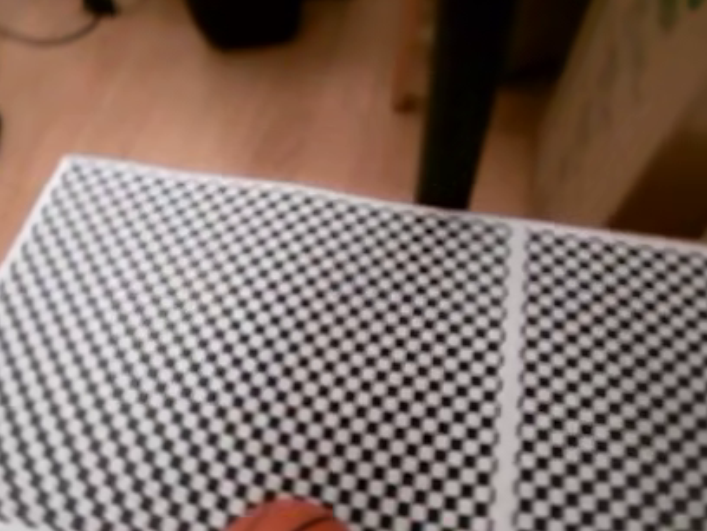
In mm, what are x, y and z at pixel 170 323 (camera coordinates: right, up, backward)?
(-93, -29, -301)

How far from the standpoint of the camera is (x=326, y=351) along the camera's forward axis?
0.299m

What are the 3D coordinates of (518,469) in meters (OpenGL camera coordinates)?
(0.075, -0.093, -0.277)

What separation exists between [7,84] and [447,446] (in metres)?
1.149

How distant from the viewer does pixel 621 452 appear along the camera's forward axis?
28.5 cm

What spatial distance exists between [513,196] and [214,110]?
0.550 metres

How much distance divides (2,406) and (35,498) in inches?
1.88

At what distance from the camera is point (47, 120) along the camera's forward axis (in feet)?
3.476

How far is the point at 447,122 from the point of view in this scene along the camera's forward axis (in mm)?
308

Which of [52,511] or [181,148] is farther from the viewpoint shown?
[181,148]

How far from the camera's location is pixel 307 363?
29.5 cm

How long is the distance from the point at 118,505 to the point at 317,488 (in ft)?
0.287

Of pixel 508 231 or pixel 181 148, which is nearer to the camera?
pixel 508 231

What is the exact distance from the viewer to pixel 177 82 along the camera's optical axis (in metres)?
1.123

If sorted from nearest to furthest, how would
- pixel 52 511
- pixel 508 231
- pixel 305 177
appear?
1. pixel 52 511
2. pixel 508 231
3. pixel 305 177

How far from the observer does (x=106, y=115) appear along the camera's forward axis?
1.073 metres

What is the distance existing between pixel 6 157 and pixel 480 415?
3.305 ft

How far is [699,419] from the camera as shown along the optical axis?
294 millimetres

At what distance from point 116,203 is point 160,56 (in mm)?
931

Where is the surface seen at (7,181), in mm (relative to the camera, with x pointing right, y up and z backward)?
(-574, 140, -983)

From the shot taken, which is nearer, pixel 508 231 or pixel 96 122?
pixel 508 231

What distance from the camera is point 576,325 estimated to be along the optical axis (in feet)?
1.032

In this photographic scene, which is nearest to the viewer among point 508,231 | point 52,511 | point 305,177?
point 52,511
